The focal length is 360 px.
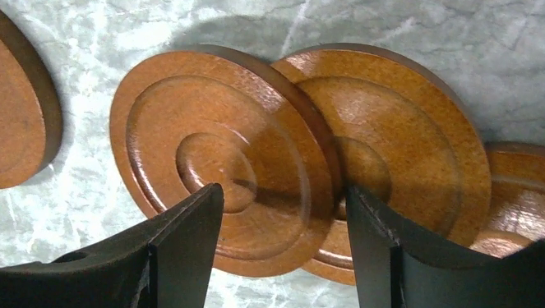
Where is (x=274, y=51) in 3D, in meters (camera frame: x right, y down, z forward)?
(0.001, -0.042, 0.145)

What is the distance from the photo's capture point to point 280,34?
14.1 centimetres

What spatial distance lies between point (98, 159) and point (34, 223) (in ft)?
0.259

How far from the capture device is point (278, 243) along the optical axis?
0.526ft

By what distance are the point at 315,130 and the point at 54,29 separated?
0.125 meters

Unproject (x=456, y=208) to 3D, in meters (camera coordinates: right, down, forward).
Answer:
(0.070, 0.021, 0.131)

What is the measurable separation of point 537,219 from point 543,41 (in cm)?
6.5

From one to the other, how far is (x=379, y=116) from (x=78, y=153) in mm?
157

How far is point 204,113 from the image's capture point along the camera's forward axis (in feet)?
0.474

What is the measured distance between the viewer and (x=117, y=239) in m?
0.091

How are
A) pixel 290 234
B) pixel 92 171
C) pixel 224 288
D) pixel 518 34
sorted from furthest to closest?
pixel 224 288, pixel 92 171, pixel 290 234, pixel 518 34

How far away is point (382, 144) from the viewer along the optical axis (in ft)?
0.436

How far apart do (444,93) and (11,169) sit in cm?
21.4

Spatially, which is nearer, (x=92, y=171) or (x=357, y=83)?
(x=357, y=83)

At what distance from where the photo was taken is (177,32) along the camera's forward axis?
15.0 cm

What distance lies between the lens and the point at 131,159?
17.0 cm

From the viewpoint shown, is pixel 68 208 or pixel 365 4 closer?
pixel 365 4

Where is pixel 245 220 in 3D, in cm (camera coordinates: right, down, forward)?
(-1.2, 3.0, 16.3)

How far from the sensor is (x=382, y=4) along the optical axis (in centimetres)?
12.7

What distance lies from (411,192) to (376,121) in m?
0.032

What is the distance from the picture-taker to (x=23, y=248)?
0.247 m

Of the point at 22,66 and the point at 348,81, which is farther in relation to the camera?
the point at 22,66

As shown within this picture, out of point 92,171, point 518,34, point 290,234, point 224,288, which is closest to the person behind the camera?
point 518,34
